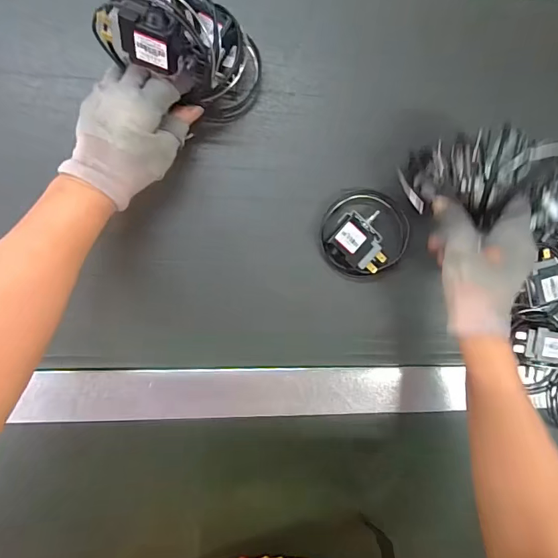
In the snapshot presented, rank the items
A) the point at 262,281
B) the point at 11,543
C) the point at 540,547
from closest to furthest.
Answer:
the point at 540,547 → the point at 11,543 → the point at 262,281

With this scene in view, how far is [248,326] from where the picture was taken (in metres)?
0.56

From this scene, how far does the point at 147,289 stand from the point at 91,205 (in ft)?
0.65

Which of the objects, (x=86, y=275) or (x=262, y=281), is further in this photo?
(x=262, y=281)

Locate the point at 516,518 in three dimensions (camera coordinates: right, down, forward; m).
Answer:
(0.170, 0.171, 0.292)

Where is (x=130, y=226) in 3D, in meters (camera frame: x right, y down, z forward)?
(-0.156, -0.057, 0.465)

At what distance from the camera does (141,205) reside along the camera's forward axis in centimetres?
46.2

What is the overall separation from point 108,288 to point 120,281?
1.4cm

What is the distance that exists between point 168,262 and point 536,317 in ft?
1.35

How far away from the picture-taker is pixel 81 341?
0.48m

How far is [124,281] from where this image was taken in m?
0.49

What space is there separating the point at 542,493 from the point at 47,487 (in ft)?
1.45

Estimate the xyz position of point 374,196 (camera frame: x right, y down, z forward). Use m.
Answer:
(0.094, -0.081, 0.407)

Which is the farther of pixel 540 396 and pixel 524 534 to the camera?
pixel 540 396

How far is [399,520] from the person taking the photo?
17.39 inches

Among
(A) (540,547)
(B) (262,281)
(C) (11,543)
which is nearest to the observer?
(A) (540,547)

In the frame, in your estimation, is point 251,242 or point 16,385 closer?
point 16,385

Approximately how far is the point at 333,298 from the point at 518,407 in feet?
0.89

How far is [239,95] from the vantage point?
40.9 cm

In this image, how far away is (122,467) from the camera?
48.4 cm

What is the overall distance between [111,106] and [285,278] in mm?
286

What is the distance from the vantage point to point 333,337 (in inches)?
21.48

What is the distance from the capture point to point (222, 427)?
42.9 centimetres
